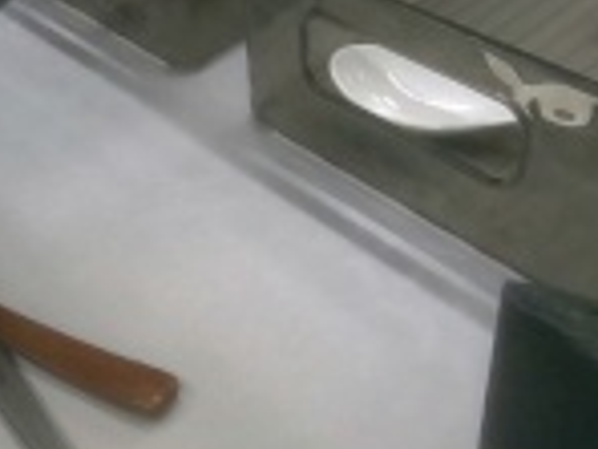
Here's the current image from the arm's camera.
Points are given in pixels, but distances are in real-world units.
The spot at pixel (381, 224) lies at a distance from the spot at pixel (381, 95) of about 4.3cm.
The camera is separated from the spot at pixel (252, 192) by 32.0cm.
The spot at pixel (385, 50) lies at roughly 29.0cm from the camera.
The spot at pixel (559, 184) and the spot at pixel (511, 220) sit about 2.5cm from each other.
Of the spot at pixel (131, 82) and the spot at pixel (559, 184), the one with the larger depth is the spot at pixel (131, 82).
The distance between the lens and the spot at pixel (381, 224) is 30.8cm.
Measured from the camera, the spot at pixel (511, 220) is 27.8cm away.
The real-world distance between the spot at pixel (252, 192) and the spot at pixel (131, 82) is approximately 8.8cm.
